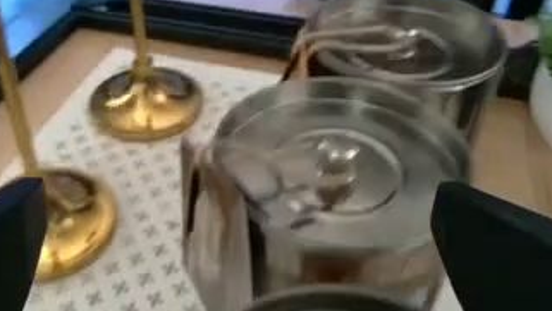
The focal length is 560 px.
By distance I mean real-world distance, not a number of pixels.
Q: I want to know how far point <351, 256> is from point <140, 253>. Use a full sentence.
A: The 3D distance between point <351, 256> and point <140, 253> comes to 133 mm.
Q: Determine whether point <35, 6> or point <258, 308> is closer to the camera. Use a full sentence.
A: For point <35, 6> versus point <258, 308>, closer to the camera is point <258, 308>.
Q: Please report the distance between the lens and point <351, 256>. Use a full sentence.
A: The range from the camera to point <351, 256> is 147 mm.
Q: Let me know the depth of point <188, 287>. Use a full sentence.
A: The estimated depth of point <188, 287> from the camera is 242 mm.
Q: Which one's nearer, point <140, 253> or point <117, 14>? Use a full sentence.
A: Point <140, 253> and point <117, 14> differ in depth, and the closer of them is point <140, 253>.
